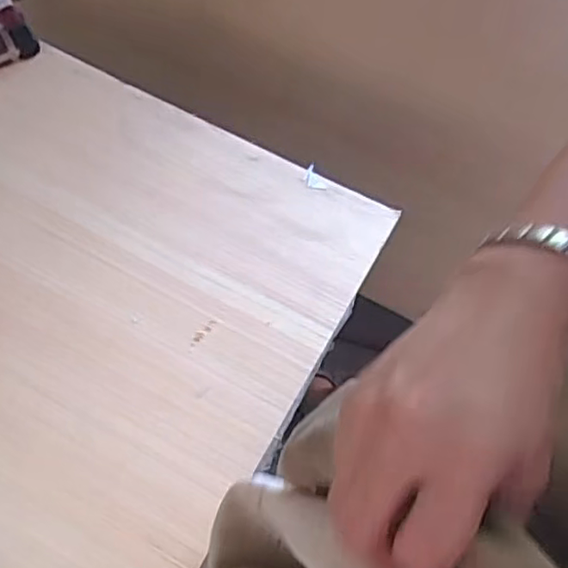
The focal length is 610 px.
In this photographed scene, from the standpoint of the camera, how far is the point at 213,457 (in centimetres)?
57.2

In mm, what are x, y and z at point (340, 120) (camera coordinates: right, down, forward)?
(109, -331, 1425)

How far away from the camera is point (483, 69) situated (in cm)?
130.9

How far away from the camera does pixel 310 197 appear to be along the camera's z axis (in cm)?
69.7

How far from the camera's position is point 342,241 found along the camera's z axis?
676 millimetres

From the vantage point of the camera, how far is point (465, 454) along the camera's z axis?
226mm

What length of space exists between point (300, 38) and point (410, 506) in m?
1.252

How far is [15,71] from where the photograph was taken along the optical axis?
732 millimetres

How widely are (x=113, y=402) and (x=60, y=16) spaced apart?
104.5 cm

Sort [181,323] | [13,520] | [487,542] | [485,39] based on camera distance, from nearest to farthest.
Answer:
1. [487,542]
2. [13,520]
3. [181,323]
4. [485,39]

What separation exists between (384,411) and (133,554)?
15.39 inches

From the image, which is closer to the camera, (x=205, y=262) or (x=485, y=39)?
(x=205, y=262)

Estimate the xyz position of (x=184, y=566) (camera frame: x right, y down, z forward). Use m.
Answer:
(-0.092, 0.265, 0.523)

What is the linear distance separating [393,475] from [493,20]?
1193 millimetres

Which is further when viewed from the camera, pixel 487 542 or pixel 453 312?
pixel 453 312

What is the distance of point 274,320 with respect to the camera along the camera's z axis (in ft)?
2.071

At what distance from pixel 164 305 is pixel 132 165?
6.85 inches

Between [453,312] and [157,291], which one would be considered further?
[157,291]

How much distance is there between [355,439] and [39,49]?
26.62 inches

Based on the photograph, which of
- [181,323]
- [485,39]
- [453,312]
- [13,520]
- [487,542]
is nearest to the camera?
[487,542]

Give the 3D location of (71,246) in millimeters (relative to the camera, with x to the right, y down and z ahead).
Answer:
(-231, -38, 653)

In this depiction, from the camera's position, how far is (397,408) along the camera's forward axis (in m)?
0.239

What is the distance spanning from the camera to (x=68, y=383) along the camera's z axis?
58.7cm
